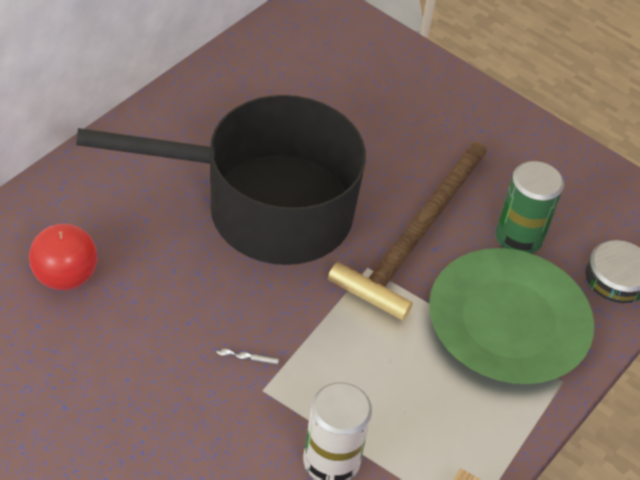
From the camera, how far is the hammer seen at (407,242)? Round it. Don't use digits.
one hundred sixty-two centimetres
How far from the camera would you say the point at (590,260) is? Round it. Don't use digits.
one hundred sixty-two centimetres
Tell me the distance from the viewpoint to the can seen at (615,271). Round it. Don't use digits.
one hundred sixty centimetres
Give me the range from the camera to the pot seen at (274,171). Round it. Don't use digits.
one hundred seventy centimetres
